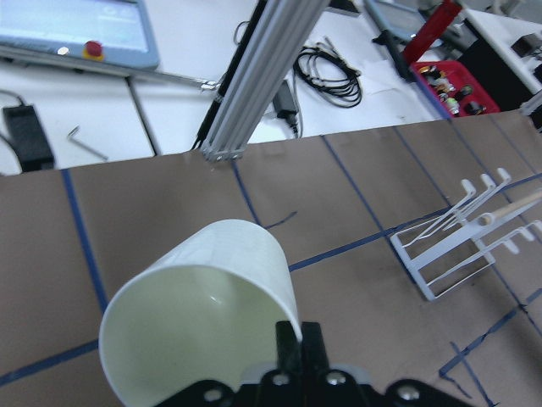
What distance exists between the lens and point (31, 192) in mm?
490

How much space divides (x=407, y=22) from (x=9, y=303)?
4.936ft

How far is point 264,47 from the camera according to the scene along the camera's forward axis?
471 mm

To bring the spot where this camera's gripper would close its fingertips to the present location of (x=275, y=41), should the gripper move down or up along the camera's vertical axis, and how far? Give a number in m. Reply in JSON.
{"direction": "up", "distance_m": 0.251}

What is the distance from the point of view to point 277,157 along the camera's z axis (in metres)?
0.71

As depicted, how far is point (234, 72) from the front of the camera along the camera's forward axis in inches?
20.58

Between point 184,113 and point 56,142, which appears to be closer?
point 56,142

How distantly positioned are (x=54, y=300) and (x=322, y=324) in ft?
1.14

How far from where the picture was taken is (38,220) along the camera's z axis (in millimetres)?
475

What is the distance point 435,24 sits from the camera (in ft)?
3.98

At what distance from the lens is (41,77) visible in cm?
67.3

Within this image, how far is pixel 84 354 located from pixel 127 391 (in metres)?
0.32

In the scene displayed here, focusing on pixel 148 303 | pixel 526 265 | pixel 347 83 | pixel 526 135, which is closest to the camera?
pixel 148 303

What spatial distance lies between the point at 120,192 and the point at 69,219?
0.08 m

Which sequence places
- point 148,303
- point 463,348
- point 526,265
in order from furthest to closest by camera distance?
1. point 526,265
2. point 463,348
3. point 148,303

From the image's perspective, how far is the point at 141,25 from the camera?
0.81 metres

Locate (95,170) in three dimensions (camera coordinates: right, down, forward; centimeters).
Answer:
(-24.8, -4.6, 54.3)

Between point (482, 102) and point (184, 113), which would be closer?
point (184, 113)

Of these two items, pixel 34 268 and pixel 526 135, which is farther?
pixel 526 135

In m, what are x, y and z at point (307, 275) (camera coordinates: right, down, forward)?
(0.051, 0.111, 0.603)

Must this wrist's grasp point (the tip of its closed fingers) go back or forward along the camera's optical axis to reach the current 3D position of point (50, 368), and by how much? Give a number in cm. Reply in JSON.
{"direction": "forward", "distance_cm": 24.1}

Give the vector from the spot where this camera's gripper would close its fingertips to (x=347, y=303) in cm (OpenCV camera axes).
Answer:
(10.2, 9.8, 44.7)

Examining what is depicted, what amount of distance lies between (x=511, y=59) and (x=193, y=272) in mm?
2027

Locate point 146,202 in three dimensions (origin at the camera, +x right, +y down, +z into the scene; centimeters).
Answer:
(-18.0, -0.1, 55.0)

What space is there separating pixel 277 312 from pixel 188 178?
436 mm

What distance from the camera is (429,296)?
0.69m

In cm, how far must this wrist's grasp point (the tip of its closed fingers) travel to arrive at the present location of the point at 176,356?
6.3
